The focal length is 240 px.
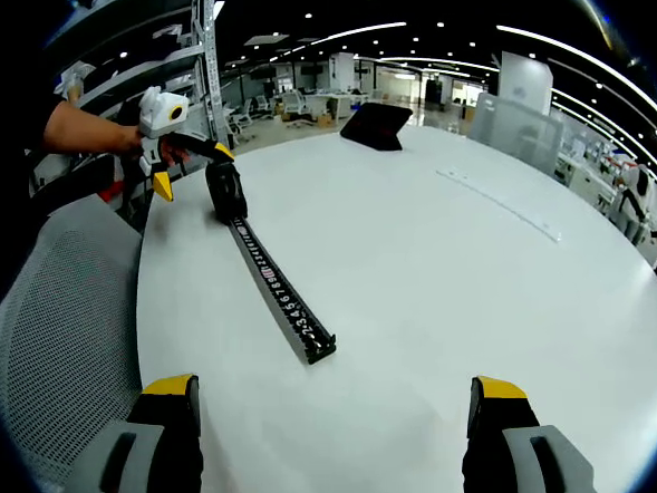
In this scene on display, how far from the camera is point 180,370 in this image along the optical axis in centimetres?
15.4

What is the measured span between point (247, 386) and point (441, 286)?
0.198 m

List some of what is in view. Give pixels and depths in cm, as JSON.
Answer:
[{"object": "case", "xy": [225, 187], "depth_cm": 30.9}, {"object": "blade", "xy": [279, 293], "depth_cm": 20.7}]

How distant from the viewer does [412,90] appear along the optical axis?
15.455ft

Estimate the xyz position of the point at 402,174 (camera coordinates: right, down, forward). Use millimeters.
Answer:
(139, -139, 422)

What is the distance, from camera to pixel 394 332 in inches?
7.09

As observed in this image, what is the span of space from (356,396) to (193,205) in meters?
0.410

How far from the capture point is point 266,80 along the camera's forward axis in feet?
14.741

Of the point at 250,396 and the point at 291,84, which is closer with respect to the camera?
the point at 250,396

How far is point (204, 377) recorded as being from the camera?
151 millimetres

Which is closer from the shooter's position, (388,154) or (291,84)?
(388,154)

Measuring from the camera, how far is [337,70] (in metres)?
4.358

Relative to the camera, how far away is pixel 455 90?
13.898 feet

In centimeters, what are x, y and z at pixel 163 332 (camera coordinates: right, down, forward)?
(-16.6, 8.3, 18.3)

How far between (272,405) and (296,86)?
246.68 inches

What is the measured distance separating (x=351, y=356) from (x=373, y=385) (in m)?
0.029

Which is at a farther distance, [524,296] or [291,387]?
[524,296]

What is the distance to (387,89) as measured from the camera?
4694 millimetres
